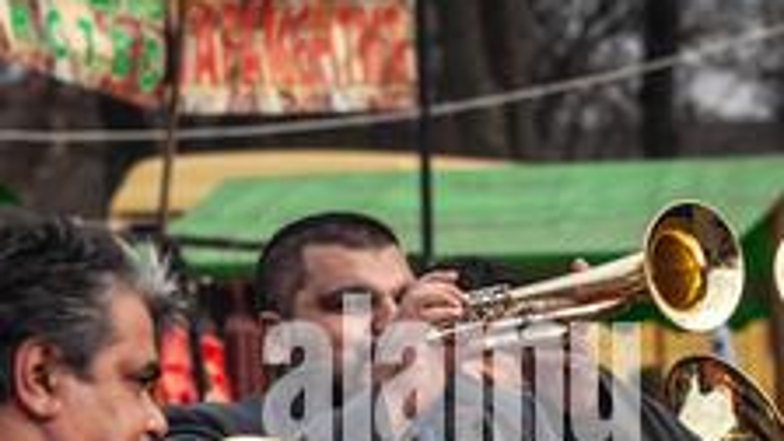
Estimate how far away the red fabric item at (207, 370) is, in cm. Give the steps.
Endpoints: (183, 325), (183, 404)
Physical size ≈ 26.7 cm
Size in pixels = 404 - 325 = 79 px
Focal length ≈ 2460 px
Distance = focal length · physical size / size in pixels = 2460 · 26.7 / 79 = 831.4 cm
